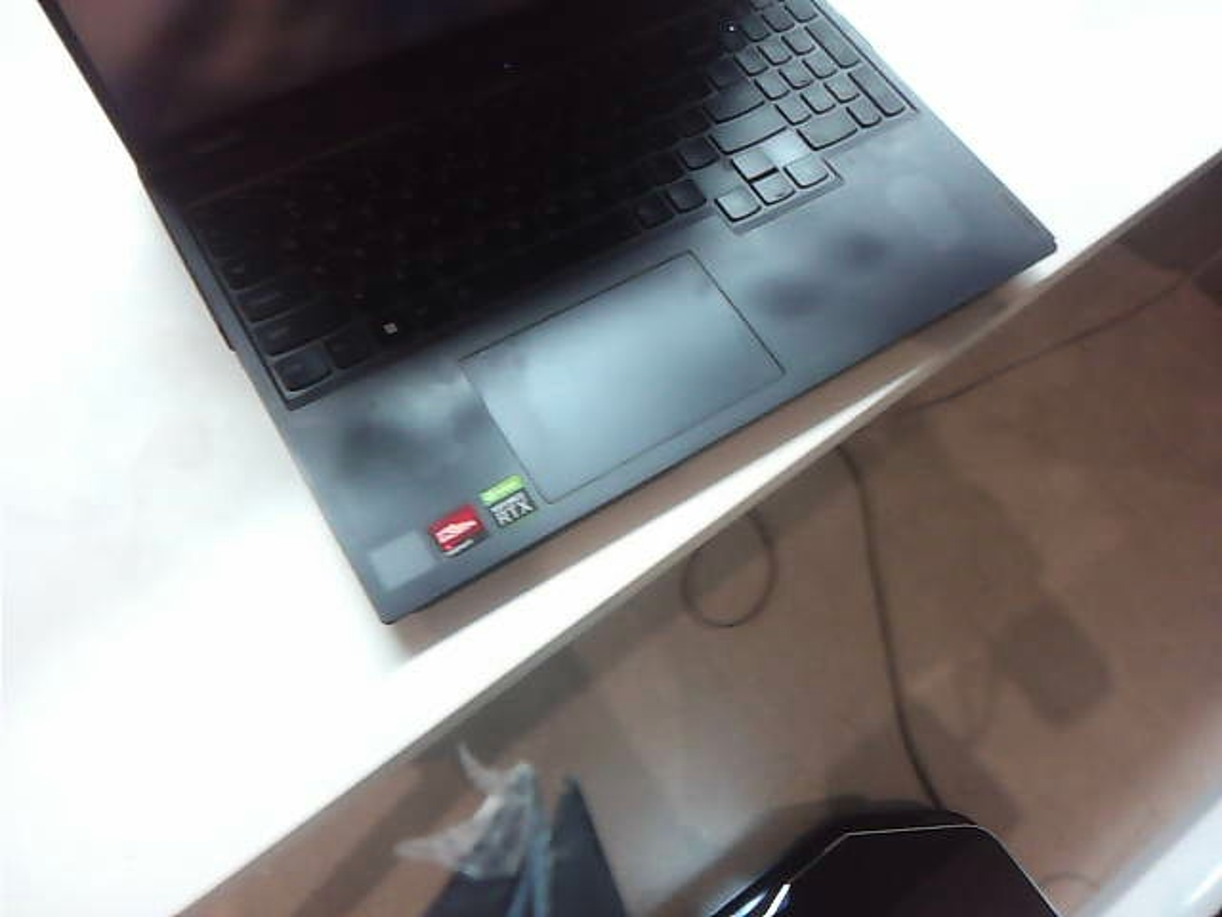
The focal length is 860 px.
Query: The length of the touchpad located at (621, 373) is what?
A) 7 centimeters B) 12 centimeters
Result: B
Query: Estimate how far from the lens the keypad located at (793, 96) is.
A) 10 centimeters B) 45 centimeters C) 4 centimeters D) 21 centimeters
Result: B
